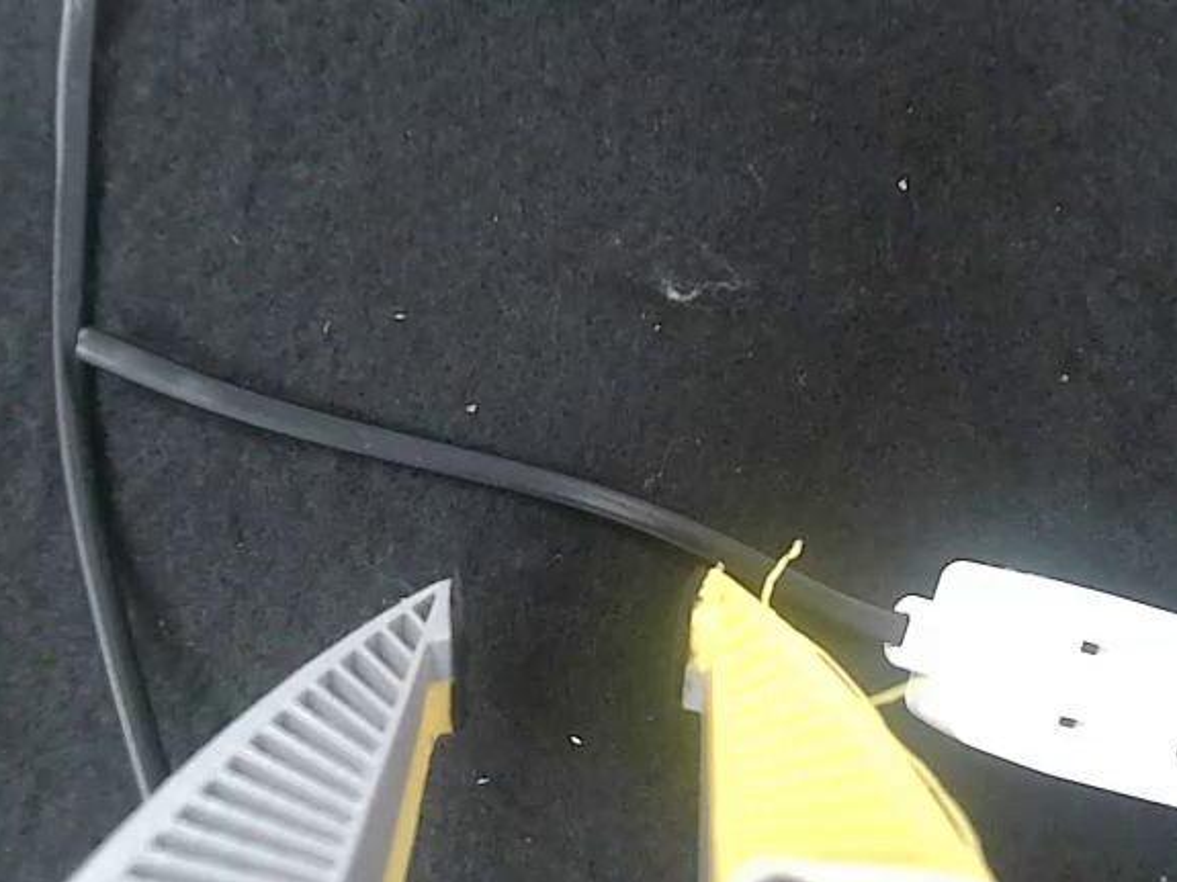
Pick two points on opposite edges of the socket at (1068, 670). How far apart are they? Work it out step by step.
True size: about 2.9 cm
Opposite edges: (1041, 771), (1091, 589)
Apparent size = sqrt((1091 - 1041)^2 + (771 - 589)^2) = 189 px
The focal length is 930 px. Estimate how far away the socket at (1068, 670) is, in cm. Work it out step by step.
Distance from the camera = focal length * true size / apparent size = 930 * 2.9 / 189 = 14.3 cm
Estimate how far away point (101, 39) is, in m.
0.14
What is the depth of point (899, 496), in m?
0.16
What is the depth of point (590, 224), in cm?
15.0
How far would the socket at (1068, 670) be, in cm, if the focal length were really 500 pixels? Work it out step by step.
Distance from the camera = focal length * true size / apparent size = 500 * 2.9 / 189 = 7.7 cm
